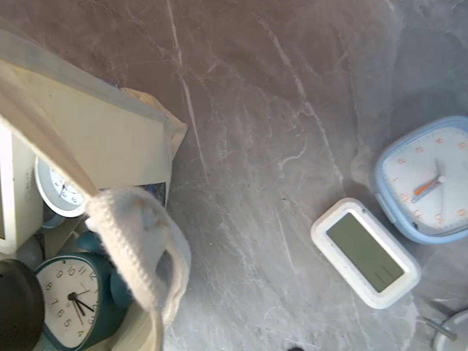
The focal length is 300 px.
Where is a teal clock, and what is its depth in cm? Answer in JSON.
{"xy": [86, 293], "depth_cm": 28.3}
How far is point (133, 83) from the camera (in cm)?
39.6
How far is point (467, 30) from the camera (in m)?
0.300
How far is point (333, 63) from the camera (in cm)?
33.0
